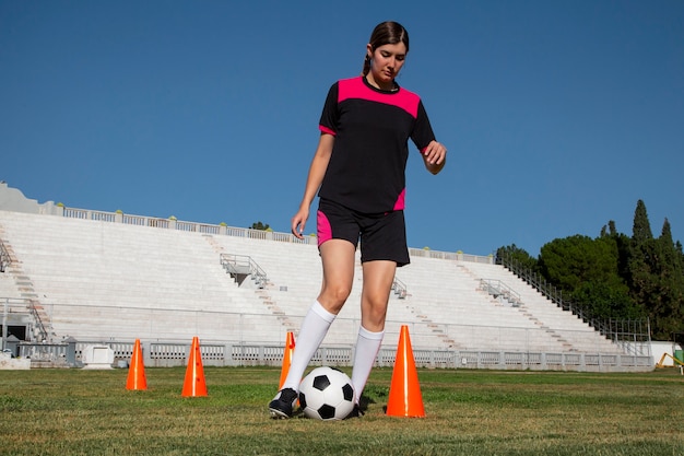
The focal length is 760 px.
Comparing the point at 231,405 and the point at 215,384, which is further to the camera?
the point at 215,384

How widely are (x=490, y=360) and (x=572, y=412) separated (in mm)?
25330

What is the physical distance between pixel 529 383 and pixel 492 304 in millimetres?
28579

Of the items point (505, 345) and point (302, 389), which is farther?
point (505, 345)

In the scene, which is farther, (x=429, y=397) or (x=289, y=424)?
(x=429, y=397)

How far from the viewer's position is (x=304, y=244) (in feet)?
145

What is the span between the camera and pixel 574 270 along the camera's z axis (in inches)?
2530

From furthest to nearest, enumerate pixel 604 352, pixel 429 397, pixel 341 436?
pixel 604 352 > pixel 429 397 > pixel 341 436

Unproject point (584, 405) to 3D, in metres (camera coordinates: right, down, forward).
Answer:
(2.04, 1.49, 6.44)

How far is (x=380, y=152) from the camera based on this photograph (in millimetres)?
5113

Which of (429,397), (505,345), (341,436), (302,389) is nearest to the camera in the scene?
(341,436)

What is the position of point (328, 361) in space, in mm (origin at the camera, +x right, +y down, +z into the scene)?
(-466, 4547, 26062)

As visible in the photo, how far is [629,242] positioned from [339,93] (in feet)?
184

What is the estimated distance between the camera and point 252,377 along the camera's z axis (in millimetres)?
14070

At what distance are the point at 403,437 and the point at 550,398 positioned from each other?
410 centimetres

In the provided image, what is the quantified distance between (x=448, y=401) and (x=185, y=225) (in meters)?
35.0

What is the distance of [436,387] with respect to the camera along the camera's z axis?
10258mm

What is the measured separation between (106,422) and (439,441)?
6.25ft

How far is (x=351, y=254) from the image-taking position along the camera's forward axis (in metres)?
4.96

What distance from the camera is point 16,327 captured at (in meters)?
25.9

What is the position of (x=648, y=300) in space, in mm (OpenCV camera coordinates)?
(21939, 5162, 54688)

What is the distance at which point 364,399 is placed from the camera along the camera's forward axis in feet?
21.0

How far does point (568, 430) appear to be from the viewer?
13.9ft
